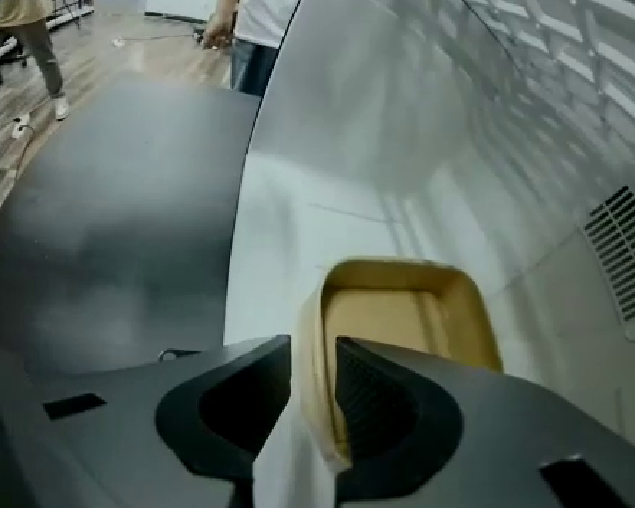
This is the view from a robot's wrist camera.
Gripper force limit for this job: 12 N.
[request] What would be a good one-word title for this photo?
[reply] Gripper
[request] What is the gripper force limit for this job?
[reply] 12 N
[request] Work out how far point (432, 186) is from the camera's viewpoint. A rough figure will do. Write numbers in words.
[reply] Two hundred thirty-six millimetres
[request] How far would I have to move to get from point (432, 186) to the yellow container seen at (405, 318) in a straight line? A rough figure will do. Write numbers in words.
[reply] One hundred sixty-eight millimetres
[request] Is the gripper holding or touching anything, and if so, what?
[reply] Possibly the yellow container's edge
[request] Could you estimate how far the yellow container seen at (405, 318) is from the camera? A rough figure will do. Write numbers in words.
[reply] One hundred fifty-nine millimetres
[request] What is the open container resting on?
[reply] The open container is resting on a white surface.
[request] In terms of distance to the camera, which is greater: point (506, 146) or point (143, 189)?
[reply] Point (143, 189)
